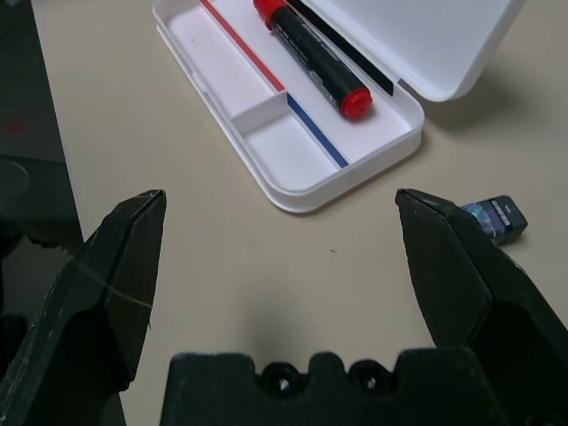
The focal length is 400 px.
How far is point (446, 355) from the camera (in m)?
0.061
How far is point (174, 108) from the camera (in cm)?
23.6
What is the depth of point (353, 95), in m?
0.198
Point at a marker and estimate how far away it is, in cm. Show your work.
Position in the image: (336, 82)
Opposite edges: (299, 63), (322, 42)
Size in pixels = √((322 − 299)² + (63 − 42)²) = 31 px
Actual size ≈ 1.6 cm
Distance = focal length × actual size ÷ size in pixels = 400 × 1.6 ÷ 31 = 20.6 cm
